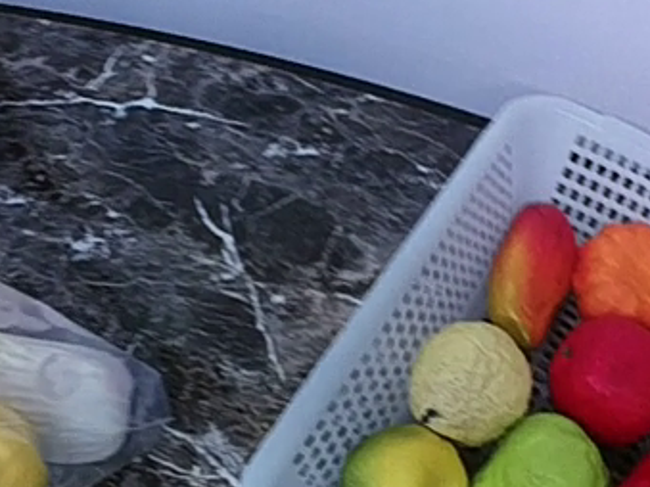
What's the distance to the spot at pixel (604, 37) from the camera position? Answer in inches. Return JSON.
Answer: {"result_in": 18.7}
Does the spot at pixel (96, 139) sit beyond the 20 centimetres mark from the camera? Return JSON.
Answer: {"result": true}
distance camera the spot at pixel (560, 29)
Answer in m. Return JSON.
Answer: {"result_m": 0.489}
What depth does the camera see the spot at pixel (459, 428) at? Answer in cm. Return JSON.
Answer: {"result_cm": 33.0}
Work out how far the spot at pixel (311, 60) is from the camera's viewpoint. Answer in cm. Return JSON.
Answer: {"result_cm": 62.3}
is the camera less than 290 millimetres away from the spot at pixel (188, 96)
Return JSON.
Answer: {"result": false}
